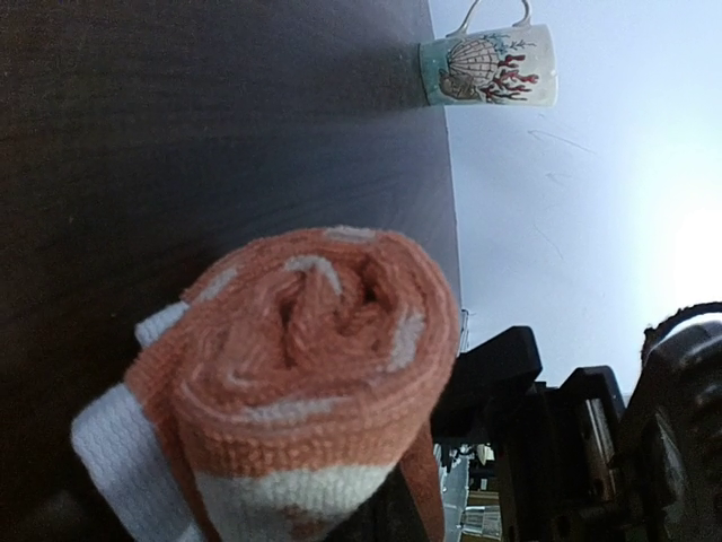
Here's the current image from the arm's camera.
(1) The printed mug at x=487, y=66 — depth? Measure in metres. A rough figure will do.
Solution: 0.32 m
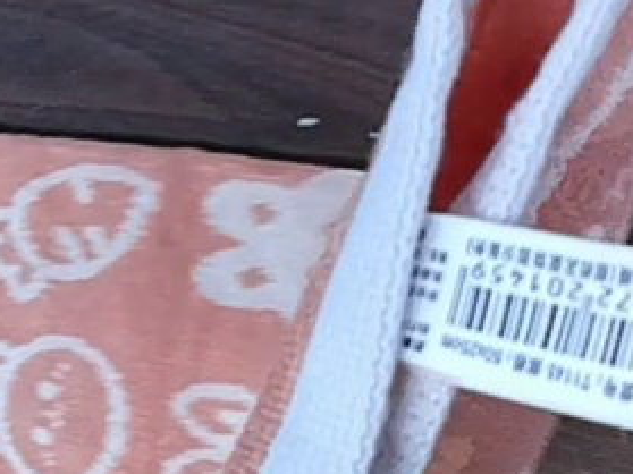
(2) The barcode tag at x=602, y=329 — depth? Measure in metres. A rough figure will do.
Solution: 0.07 m
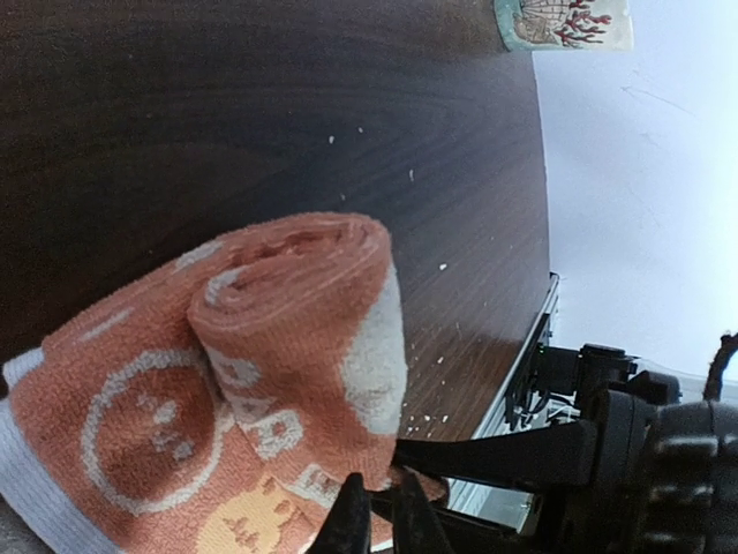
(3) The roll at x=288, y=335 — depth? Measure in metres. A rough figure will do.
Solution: 0.09 m
